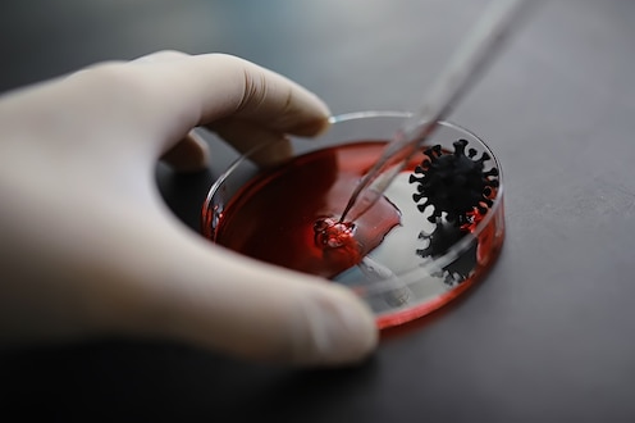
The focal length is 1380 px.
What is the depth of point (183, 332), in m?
0.364
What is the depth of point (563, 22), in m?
0.539
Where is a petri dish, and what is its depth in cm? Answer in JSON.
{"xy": [385, 237], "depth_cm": 43.1}
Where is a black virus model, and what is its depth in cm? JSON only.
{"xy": [455, 183], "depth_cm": 42.1}
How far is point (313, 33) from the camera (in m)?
0.561
